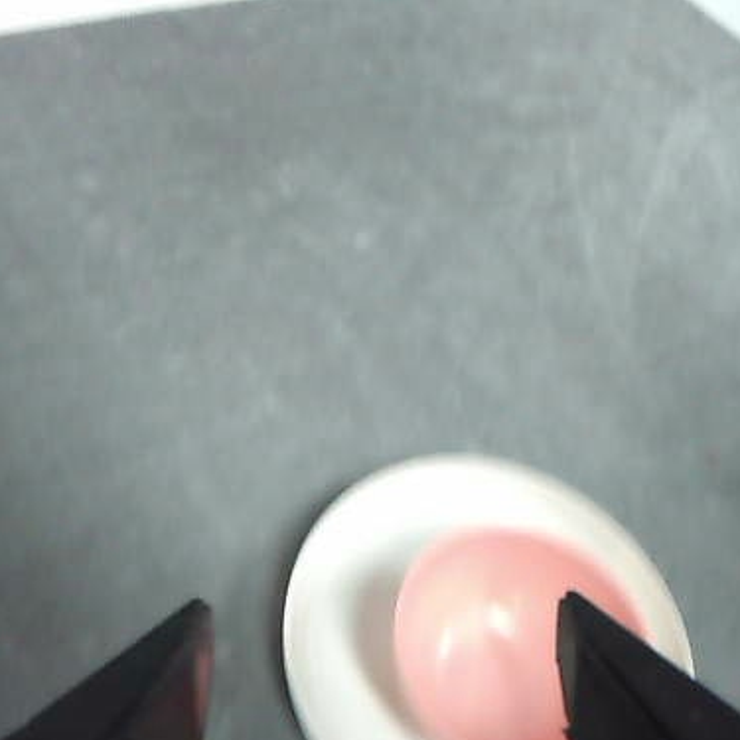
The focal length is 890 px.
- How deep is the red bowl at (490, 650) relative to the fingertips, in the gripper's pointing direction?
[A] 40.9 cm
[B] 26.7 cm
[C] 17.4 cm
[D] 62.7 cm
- B
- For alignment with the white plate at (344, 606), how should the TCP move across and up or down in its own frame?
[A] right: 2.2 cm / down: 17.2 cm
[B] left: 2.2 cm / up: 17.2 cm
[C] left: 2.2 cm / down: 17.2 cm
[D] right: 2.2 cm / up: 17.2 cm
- C
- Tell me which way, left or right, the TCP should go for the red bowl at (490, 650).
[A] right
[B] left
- A
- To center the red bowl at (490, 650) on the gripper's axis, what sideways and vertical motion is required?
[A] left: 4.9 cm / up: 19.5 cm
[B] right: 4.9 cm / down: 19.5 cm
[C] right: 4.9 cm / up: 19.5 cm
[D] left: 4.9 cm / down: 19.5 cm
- B
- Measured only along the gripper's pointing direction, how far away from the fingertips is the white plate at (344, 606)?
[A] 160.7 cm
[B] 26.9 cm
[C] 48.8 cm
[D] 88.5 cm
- B
